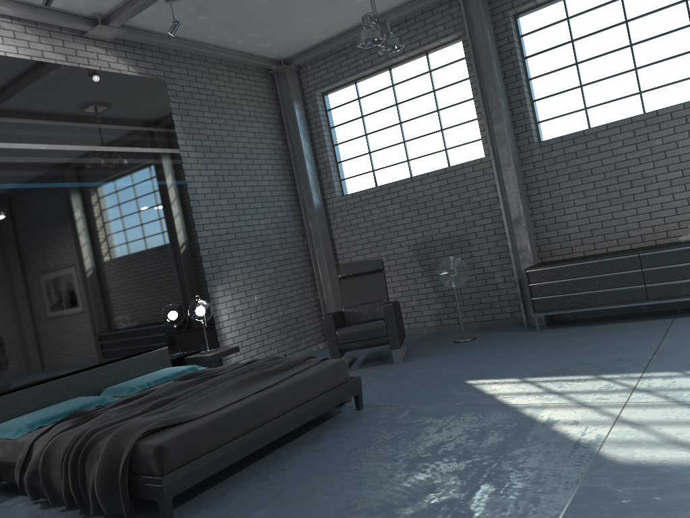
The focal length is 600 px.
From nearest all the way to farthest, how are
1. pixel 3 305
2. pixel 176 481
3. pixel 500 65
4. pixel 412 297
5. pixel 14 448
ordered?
1. pixel 176 481
2. pixel 14 448
3. pixel 3 305
4. pixel 500 65
5. pixel 412 297

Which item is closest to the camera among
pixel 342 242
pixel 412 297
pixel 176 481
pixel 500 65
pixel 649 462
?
pixel 649 462

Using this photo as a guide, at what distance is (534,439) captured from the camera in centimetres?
332

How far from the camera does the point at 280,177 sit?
818 cm

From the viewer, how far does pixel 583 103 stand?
651 cm

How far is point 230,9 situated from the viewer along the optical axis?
634 cm

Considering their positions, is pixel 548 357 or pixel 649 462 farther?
pixel 548 357

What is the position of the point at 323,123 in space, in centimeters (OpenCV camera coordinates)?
(-31, -188, 832)

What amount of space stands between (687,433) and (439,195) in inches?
187

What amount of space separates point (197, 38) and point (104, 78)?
139 cm

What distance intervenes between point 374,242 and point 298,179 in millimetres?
1394

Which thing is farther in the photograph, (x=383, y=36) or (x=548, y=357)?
(x=383, y=36)

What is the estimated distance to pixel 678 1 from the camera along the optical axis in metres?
5.91

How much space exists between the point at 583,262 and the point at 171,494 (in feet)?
15.0

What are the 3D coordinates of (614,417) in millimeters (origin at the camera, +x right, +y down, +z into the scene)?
(1541, 902, 3413)

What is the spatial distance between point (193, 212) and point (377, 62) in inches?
120

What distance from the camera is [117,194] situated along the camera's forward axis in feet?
19.4

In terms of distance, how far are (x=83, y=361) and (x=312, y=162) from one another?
4154 millimetres

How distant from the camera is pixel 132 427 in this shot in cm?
347

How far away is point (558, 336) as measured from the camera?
593 cm

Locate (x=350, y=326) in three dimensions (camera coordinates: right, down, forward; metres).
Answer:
(0.06, 0.70, 6.26)

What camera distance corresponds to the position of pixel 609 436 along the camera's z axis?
3155mm

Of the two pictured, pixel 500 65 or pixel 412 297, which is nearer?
pixel 500 65
